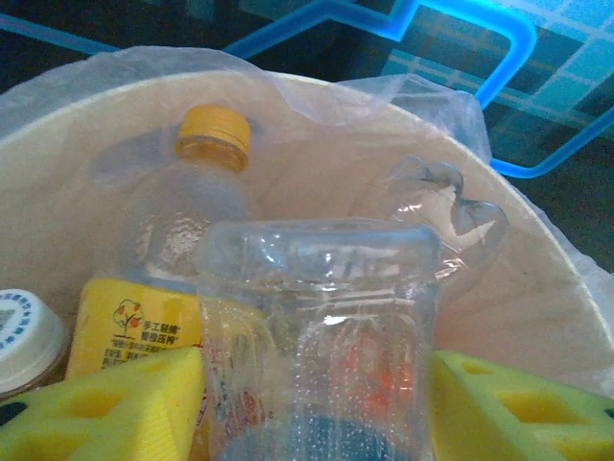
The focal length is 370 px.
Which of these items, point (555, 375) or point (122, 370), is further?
point (555, 375)

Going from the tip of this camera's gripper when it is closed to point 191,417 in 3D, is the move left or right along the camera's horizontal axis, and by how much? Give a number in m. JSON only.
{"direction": "left", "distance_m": 0.028}

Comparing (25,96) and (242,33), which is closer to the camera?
(25,96)

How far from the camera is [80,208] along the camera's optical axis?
0.175 metres

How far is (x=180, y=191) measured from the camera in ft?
0.473

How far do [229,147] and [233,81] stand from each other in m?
0.032

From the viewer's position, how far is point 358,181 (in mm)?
219

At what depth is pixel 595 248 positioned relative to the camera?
0.519m

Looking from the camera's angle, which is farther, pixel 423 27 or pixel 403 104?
pixel 423 27

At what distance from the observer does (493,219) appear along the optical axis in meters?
0.186

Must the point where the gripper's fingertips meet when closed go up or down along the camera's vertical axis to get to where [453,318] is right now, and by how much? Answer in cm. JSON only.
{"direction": "down", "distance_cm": 2.1}

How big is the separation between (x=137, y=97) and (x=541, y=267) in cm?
19.4

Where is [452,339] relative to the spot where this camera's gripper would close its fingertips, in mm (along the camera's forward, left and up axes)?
(139, -90, -34)

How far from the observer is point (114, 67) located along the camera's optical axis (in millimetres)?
141

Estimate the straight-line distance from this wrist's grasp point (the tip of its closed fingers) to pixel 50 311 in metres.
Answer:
0.097

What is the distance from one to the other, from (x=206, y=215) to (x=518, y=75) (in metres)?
0.305

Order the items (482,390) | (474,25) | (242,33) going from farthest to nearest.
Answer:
(242,33), (474,25), (482,390)

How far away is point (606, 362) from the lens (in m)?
0.148

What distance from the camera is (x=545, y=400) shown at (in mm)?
68

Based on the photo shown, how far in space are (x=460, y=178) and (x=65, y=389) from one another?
179mm

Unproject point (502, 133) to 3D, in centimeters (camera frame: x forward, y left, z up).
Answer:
(36.8, -19.4, 9.6)

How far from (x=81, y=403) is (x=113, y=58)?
0.404 feet

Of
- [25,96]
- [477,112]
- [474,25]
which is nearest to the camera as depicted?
[25,96]

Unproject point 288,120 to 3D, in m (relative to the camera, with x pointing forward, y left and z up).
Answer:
(0.179, 0.009, 0.052)

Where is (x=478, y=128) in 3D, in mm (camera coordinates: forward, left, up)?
(192, -89, 53)

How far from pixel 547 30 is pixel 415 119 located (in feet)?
0.618

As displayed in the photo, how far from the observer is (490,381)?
0.071m
